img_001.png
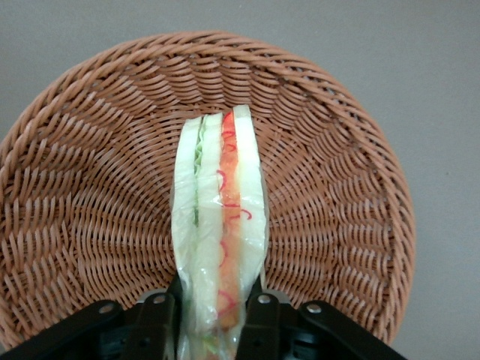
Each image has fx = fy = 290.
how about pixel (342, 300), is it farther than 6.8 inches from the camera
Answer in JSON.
{"estimate": true}
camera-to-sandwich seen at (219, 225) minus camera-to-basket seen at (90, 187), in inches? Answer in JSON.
{"estimate_in": -3.7}
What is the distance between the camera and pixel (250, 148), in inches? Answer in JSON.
{"estimate_in": 6.3}
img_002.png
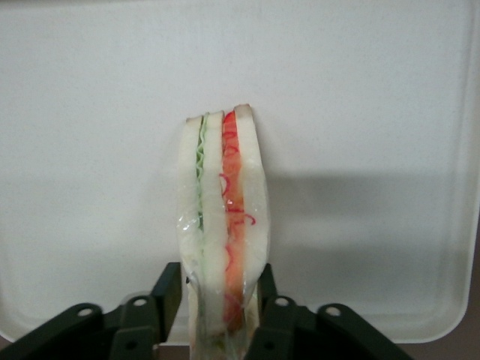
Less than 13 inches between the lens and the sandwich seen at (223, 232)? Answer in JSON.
{"estimate": true}
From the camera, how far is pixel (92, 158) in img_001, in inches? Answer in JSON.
{"estimate_in": 9.0}
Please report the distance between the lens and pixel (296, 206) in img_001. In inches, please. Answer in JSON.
{"estimate_in": 9.2}
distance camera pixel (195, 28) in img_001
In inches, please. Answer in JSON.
{"estimate_in": 9.2}
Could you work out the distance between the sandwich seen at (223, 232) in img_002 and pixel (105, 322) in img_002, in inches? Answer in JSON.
{"estimate_in": 2.4}
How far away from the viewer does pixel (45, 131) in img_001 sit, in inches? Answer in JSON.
{"estimate_in": 7.5}
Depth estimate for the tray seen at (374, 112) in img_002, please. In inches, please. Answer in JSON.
{"estimate_in": 7.8}
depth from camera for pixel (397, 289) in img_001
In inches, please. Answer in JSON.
{"estimate_in": 7.7}
